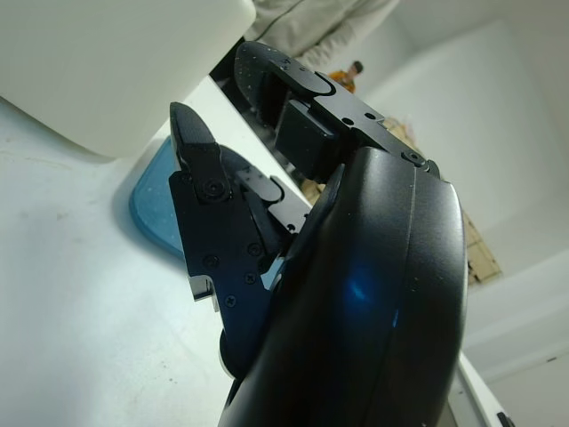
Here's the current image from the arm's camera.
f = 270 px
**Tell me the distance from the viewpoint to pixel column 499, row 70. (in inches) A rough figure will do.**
113 in

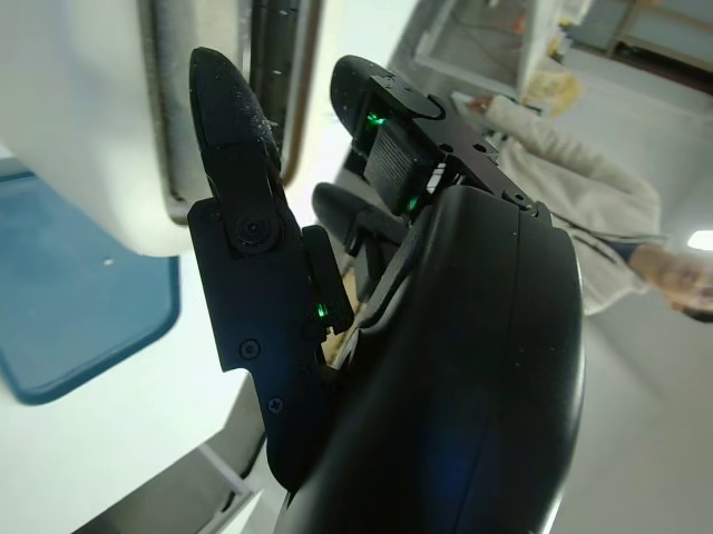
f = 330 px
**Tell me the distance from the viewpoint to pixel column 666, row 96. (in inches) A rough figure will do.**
124 in

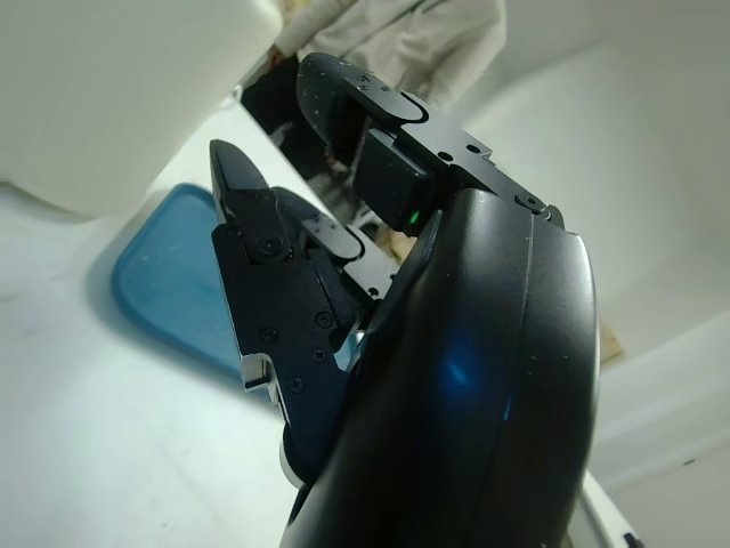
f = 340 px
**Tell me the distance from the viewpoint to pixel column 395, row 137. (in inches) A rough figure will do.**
4 in

